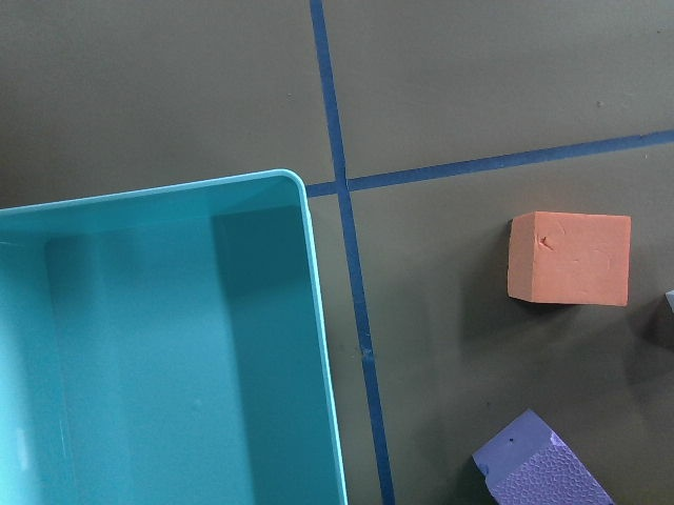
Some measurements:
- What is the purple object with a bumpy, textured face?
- A purple block
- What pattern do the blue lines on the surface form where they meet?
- A cross
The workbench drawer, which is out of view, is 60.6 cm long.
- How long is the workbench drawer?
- The workbench drawer is 60.6 cm long.
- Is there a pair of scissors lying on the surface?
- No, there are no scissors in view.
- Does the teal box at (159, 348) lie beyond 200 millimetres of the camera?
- yes
